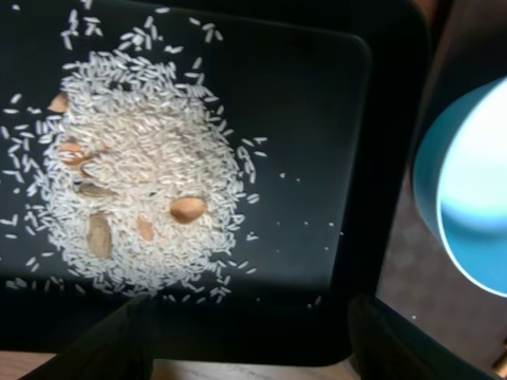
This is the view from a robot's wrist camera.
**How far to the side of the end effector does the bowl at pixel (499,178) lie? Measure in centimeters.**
right 15.1 cm

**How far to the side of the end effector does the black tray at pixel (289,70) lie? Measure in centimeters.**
right 2.1 cm

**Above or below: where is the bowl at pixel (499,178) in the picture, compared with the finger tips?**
above

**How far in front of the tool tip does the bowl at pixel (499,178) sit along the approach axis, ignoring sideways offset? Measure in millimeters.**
118 mm

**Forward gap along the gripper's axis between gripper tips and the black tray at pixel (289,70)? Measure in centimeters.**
12.3 cm

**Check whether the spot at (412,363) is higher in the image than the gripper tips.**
no

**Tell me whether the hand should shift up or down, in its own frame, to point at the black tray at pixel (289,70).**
up

